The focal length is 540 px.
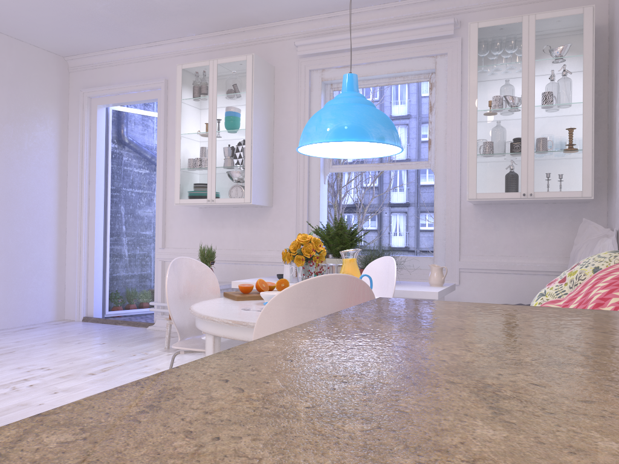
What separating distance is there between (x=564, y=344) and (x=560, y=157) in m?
3.53

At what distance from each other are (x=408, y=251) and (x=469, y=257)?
3.58 metres

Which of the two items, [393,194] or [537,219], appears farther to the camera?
[393,194]

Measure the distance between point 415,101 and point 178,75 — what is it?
2174mm

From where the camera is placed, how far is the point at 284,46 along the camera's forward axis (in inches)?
196

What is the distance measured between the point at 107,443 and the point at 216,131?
4693 millimetres

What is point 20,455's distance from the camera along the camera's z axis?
244 mm

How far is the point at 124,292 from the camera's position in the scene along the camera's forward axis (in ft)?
20.5

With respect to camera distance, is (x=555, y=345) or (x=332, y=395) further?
(x=555, y=345)

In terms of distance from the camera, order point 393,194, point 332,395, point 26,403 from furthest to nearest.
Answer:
point 393,194
point 26,403
point 332,395

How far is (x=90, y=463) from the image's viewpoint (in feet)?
0.77

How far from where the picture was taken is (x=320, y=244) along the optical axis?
2726 mm

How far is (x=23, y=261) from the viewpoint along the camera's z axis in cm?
553

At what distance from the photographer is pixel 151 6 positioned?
4.64 metres

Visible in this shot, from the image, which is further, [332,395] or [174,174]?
[174,174]

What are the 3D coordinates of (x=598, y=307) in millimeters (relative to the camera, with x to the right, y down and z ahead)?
(823, 215, 1528)

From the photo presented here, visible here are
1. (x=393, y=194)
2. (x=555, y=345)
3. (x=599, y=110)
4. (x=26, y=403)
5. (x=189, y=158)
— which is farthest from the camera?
(x=393, y=194)

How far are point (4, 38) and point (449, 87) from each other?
4.33 meters

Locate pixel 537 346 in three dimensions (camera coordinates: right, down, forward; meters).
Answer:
(0.22, 0.11, 0.51)

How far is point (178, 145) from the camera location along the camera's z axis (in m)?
4.95

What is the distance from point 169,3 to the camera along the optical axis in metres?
4.57

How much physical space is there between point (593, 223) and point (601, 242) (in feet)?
0.83

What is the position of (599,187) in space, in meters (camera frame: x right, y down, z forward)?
(2.13, -0.33, 3.92)
